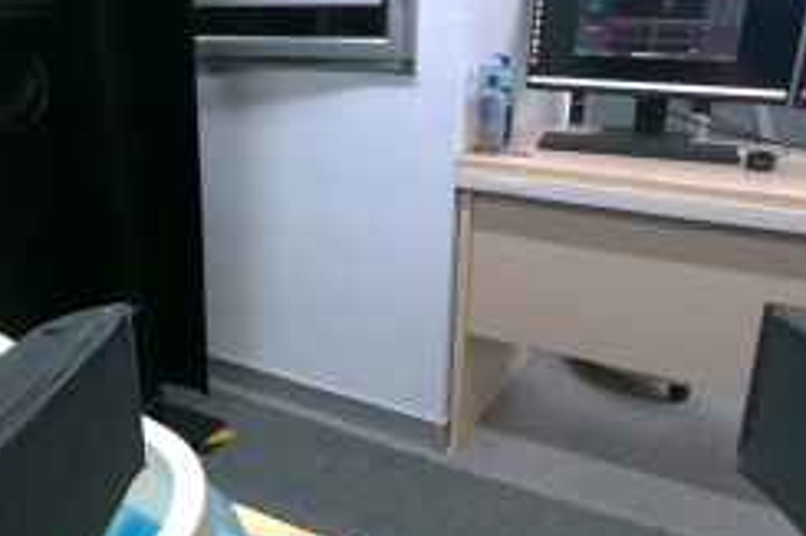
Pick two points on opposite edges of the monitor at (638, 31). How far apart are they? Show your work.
Physical size: about 58.3 cm
Edge pixels: (531, 31), (801, 31)
Apparent size = 801 - 531 = 270 px
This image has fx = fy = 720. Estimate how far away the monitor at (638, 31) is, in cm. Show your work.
Depth = focal length * physical size / apparent size = 720 * 58.3 / 270 = 155.5 cm
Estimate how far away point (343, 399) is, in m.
1.885
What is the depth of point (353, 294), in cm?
176.9
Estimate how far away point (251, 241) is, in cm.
186.9
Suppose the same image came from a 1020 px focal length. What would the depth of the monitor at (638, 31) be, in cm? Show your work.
Depth = focal length * physical size / apparent size = 1020 * 58.3 / 270 = 220.2 cm
